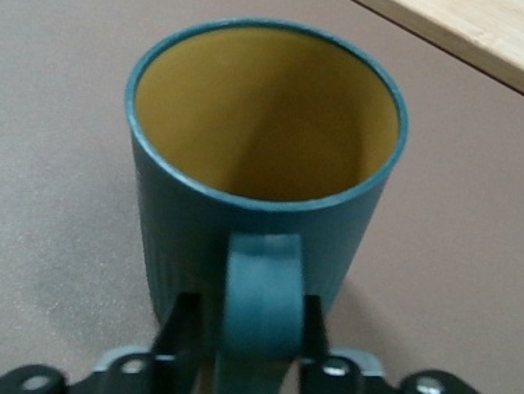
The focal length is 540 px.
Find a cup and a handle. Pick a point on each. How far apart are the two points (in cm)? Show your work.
Cup: at (270, 127), depth ≈ 21.8 cm
Handle: at (260, 343), depth ≈ 12.5 cm
Offset in the image plane ≈ 5.2 cm
Depth offset = 21.8 - 12.5 = 9.3 cm
Straight-line distance = √(offset in the image plane² + depth offset²) = √(5.2² + 9.3²) = 10.7 cm
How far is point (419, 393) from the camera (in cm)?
10.7
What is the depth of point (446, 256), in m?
0.244
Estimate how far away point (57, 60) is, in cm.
30.6
